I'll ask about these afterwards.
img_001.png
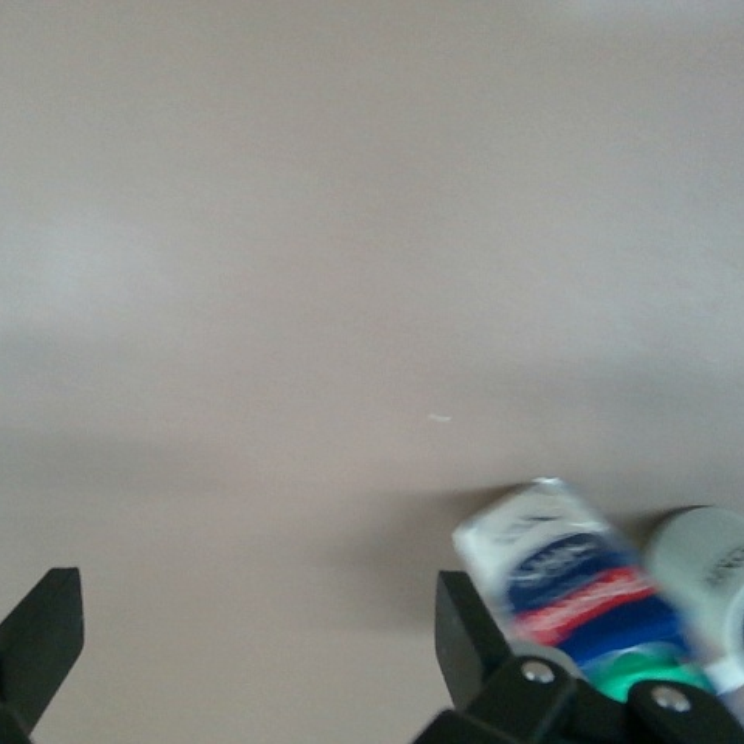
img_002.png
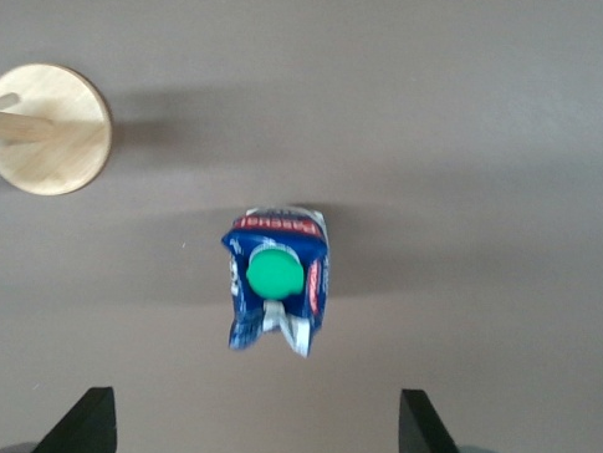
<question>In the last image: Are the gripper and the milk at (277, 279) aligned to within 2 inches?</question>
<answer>Yes</answer>
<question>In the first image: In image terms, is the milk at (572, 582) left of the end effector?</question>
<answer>No</answer>
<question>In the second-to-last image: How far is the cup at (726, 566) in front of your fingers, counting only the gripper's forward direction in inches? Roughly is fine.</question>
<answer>7 inches</answer>
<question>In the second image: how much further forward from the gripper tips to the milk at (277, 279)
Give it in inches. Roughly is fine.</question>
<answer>5 inches</answer>
